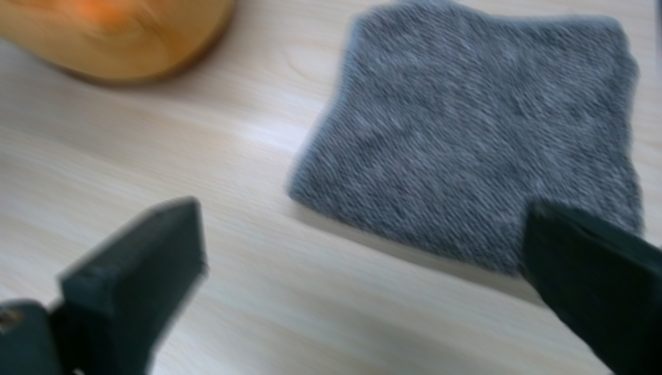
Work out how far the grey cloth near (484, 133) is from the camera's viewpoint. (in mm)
151
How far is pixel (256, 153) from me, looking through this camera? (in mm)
181
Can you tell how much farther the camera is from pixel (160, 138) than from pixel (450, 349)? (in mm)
55
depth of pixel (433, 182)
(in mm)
149
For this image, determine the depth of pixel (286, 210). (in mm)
165
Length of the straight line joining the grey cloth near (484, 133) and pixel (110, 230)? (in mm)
184
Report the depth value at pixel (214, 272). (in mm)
154
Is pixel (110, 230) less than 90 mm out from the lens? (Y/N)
N
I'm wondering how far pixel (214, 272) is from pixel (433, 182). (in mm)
106
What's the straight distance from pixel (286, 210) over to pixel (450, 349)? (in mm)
93
